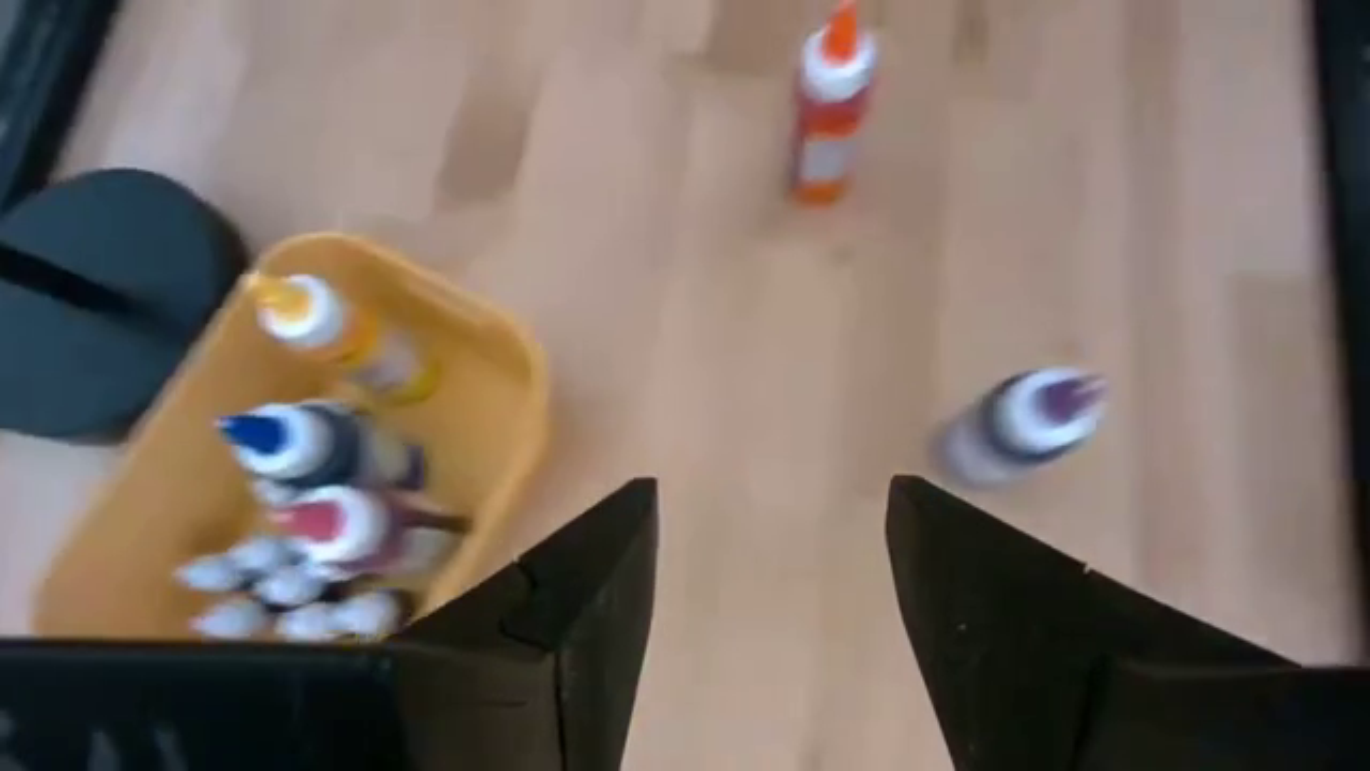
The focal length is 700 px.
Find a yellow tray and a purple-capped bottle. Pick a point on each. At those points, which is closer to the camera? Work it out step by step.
Yellow tray: pixel (174, 512), depth ≈ 30.8 cm
Purple-capped bottle: pixel (1034, 416), depth ≈ 24.2 cm
Compare the depths: 24.2 < 30.8
Closer: purple-capped bottle
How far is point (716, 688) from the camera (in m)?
0.31
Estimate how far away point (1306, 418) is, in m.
0.33
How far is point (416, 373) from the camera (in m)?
0.34
